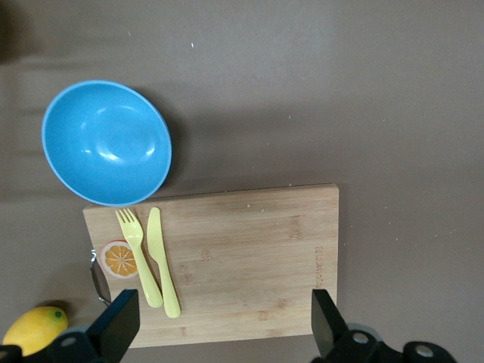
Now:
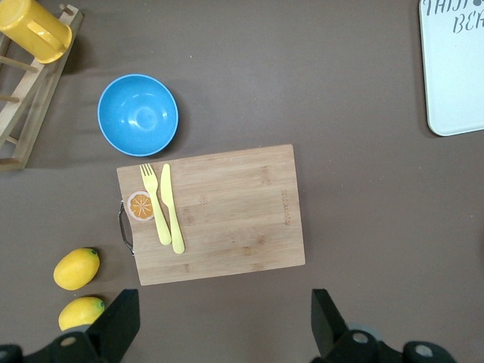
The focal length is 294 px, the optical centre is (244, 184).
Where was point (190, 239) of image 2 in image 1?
[188, 300]
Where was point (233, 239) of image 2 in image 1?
[245, 302]
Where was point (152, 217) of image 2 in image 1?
[136, 274]
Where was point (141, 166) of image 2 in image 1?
[118, 212]
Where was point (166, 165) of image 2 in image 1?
[155, 210]
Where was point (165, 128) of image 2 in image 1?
[153, 163]
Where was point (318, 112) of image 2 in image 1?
[380, 140]
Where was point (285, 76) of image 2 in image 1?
[338, 84]
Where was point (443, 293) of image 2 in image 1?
out of view
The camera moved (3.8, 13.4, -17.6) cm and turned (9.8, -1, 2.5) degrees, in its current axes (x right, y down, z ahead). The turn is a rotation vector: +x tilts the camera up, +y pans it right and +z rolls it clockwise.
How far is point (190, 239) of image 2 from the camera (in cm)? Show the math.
In image 1: (188, 300)
Lens distortion: small
Without the rotation = (188, 300) rotated by (-9.8, 1, -2.5) degrees = (195, 365)
Parallax in y = 365 - 239 = 126 px
Pixels from centre = 365 - 184 = 181 px
Depth = (focal length * move down - pixels from centre * move ahead) / parallax = (294 * 13.4 - 181 * (-17.6)) / 126 = (3939.6 - (-3185.6)) / 126 = 7125.2 / 126 = 56.5 cm
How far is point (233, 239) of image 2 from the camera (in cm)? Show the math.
In image 1: (245, 302)
Lens distortion: small
Without the rotation = (245, 302) rotated by (-9.8, 1, -2.5) degrees = (257, 365)
Parallax in y = 365 - 239 = 126 px
Pixels from centre = 365 - 184 = 181 px
Depth = (focal length * move down - pixels from centre * move ahead) / parallax = (294 * 13.4 - 181 * (-17.6)) / 126 = (3939.6 - (-3185.6)) / 126 = 7125.2 / 126 = 56.5 cm
